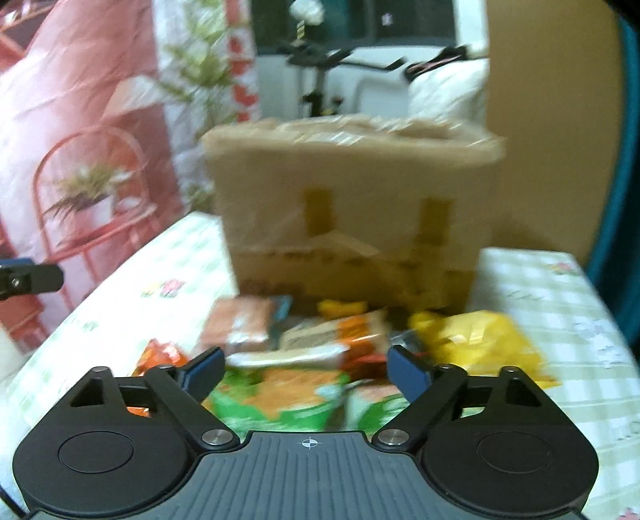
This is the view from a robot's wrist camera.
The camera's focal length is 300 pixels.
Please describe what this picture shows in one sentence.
A black and grey gripper faces a table on which assorted packaged items lie in front of a cardboard box, with a pink patterned backdrop on the left.
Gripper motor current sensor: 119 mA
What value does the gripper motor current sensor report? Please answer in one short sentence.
The gripper motor current sensor reports 119 mA.
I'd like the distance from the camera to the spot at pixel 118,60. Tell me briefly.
Looking through the camera, the spot at pixel 118,60 is about 0.597 metres away.
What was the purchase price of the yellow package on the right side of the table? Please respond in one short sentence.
The purchase price cannot be determined from the photo.
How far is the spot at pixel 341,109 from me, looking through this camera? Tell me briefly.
The spot at pixel 341,109 has a depth from the camera of 1.411 metres.
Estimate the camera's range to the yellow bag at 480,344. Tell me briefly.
Seen from the camera, the yellow bag at 480,344 lies at a depth of 0.226 metres.
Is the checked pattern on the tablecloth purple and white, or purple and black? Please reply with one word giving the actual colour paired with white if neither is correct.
Green
